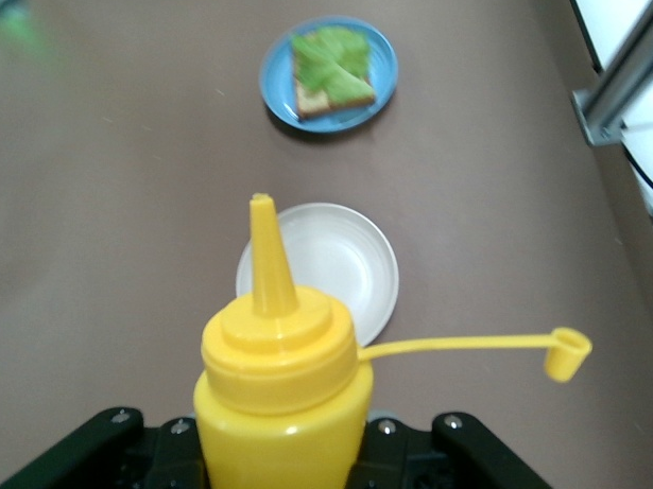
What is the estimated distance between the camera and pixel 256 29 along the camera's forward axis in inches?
26.68

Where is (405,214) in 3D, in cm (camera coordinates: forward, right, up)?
(53.2, 10.2, 3.9)

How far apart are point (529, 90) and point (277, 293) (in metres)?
0.590

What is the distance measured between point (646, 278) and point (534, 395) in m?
0.187

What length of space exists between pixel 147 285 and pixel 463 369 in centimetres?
42.2

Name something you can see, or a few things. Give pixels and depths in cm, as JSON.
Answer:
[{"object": "bottle", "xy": [282, 402], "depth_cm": 9.1}, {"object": "cream plate", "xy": [357, 259], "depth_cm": 51.6}, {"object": "blue plate", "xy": [377, 80], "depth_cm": 58.6}]

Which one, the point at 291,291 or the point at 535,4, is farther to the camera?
the point at 535,4

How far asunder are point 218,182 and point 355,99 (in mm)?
228

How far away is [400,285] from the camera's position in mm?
504

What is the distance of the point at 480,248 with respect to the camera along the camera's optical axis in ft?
1.645

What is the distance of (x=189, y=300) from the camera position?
0.546 m

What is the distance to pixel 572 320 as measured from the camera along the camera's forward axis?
458 millimetres

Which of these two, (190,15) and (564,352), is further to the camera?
(190,15)

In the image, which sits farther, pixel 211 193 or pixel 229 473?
pixel 211 193

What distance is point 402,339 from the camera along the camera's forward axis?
19.02 inches

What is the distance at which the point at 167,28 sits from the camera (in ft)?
2.340

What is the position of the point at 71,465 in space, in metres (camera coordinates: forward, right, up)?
(0.098, -0.060, -0.052)

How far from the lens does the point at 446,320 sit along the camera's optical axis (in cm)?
48.2
